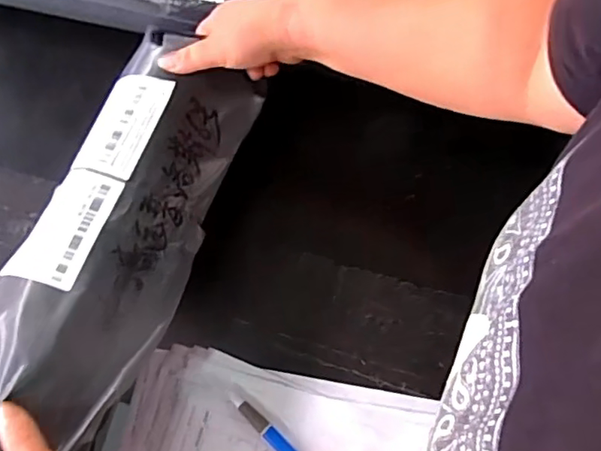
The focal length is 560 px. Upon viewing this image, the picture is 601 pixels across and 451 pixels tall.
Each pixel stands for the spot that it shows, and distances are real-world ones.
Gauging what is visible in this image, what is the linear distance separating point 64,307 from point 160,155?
149 millimetres

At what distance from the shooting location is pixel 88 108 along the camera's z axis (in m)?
0.600

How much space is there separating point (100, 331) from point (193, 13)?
0.332m

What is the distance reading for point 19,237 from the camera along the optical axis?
551mm

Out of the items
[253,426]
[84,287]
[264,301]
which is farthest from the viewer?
[264,301]

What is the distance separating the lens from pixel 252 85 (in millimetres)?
527

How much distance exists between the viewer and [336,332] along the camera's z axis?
51.8 centimetres

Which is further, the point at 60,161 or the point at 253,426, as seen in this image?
the point at 60,161

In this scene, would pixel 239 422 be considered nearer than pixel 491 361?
No

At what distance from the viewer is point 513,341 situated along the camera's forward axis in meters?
0.269

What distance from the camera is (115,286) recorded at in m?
0.438

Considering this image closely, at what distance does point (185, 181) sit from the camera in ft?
1.606

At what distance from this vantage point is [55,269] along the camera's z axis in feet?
1.386

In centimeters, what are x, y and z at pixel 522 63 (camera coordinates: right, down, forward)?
(14.9, -10.9, 39.3)

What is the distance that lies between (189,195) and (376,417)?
0.252 metres

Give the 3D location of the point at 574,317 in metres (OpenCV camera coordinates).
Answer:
(0.112, 0.038, 0.236)

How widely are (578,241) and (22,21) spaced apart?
25.39 inches

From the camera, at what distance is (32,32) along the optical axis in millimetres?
647

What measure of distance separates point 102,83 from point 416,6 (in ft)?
1.163

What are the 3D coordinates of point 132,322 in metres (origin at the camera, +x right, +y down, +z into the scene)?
(-0.137, 0.079, 0.447)

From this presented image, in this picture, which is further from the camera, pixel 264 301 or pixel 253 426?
pixel 264 301

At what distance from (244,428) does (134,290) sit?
151 millimetres

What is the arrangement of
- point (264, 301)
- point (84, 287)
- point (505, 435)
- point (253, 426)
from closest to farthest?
point (505, 435) < point (84, 287) < point (253, 426) < point (264, 301)
